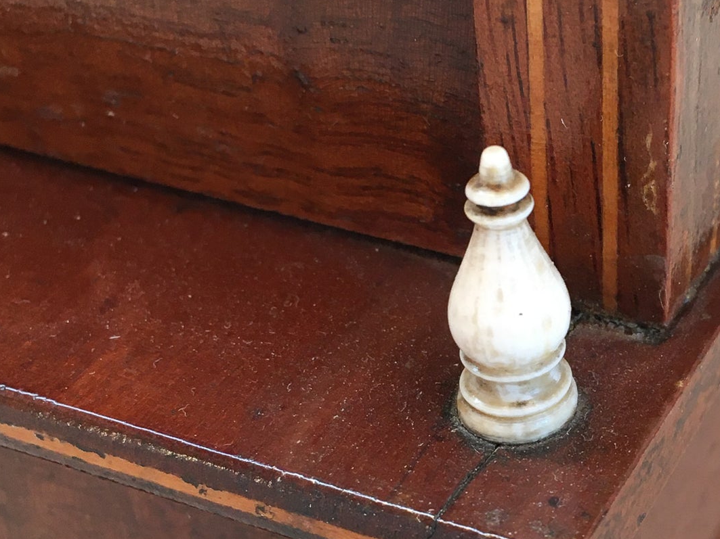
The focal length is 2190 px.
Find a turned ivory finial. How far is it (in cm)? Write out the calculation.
Pixel: (510, 314)
Edge pixels: (494, 146), (521, 441)
Span in the image = √((521 - 494)² + (441 - 146)²) = 296 px
True span ≈ 1.7 cm
Depth = focal length × true span / span in the image = 2190 × 1.7 / 296 = 12.6 cm
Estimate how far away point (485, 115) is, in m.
0.134
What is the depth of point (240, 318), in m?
0.141
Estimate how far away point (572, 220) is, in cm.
13.6
